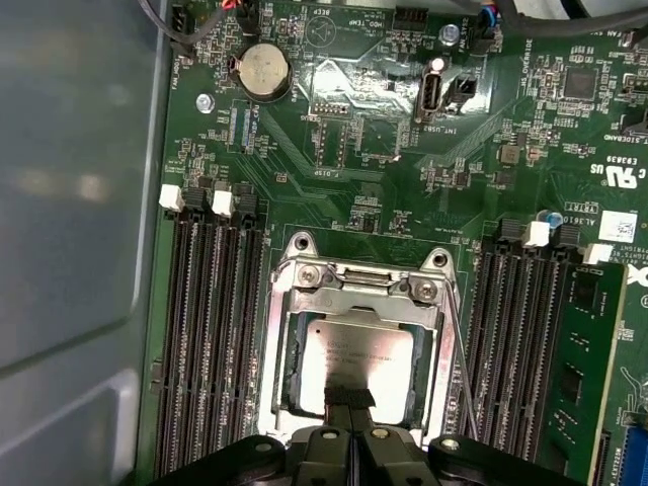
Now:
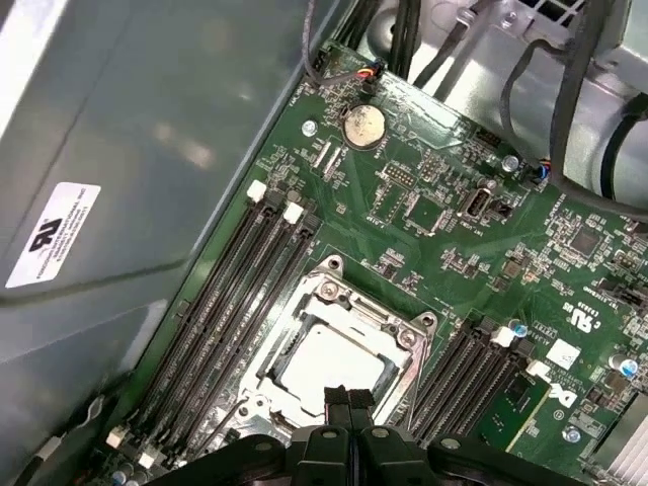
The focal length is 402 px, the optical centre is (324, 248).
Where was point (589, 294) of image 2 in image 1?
[615, 141]
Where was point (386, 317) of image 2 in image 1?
[388, 277]
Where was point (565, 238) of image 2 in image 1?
[554, 90]
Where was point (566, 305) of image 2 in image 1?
[594, 167]
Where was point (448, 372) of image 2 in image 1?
[491, 309]
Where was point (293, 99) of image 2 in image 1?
[173, 81]
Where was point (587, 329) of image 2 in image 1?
[633, 184]
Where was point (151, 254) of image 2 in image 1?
[59, 321]
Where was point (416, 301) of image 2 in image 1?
[416, 243]
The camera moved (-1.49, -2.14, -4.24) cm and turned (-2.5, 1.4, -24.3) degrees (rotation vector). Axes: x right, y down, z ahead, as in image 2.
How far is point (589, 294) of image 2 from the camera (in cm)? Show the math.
Match in image 1: (615, 141)
Lens distortion: small
With the camera's turn undone = (615, 141) rotated by (2.5, -1.4, 24.3) degrees = (624, 251)
Disparity in y = 251 − 294 = -43 px
Pixels from centre = 251 − 248 = 3 px
Depth = (focal length × move down − pixels from centre × move ahead) / disparity = (402 × (-2.14) − 3 × (-4.24)) / (-43) = (-860.28 − (-12.72)) / (-43) = -847.56 / (-43) = 19.7 cm
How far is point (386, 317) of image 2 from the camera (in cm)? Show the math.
Match in image 1: (388, 277)
Lens distortion: small
With the camera's turn undone = (388, 277) rotated by (2.5, -1.4, 24.3) degrees = (364, 281)
Disparity in y = 281 − 317 = -36 px
Pixels from centre = 281 − 248 = 33 px
Depth = (focal length × move down − pixels from centre × move ahead) / disparity = (402 × (-2.14) − 33 × (-4.24)) / (-36) = (-860.28 − (-139.92)) / (-36) = -720.36 / (-36) = 20.0 cm
